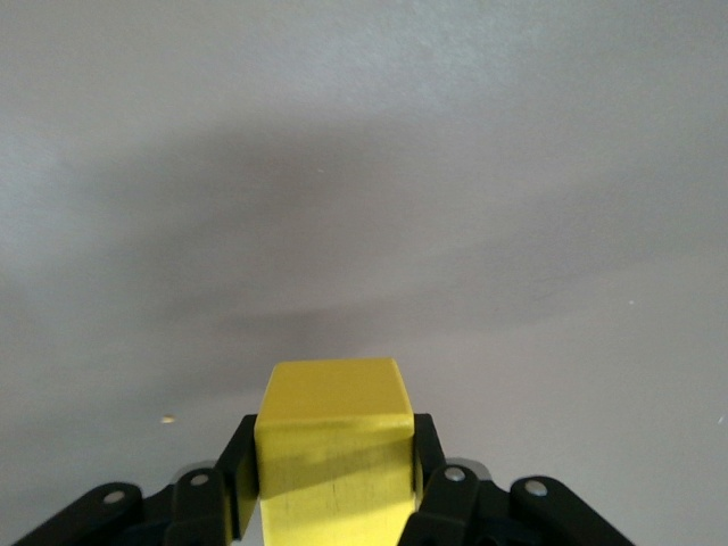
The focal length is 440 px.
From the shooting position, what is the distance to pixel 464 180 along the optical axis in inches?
9.77

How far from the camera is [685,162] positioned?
249 millimetres

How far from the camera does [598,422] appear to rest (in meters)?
0.313

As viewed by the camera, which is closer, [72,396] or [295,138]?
[295,138]

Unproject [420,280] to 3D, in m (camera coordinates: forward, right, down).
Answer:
(0.269, 0.033, 0.003)

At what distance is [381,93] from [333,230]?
0.078 meters

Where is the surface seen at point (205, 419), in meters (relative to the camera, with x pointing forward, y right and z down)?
(0.298, -0.110, 0.098)

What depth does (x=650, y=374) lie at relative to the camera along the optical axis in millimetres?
300

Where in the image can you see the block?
(332,449)

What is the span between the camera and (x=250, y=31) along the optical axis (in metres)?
0.218

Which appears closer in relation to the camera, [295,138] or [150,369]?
[295,138]

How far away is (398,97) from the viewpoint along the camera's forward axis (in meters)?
0.231

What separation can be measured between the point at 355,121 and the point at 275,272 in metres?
0.098

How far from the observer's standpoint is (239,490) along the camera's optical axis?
12.2 centimetres

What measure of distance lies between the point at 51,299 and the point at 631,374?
37.8cm

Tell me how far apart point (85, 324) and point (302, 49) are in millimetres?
208

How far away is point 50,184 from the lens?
240mm

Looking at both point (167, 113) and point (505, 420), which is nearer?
point (167, 113)
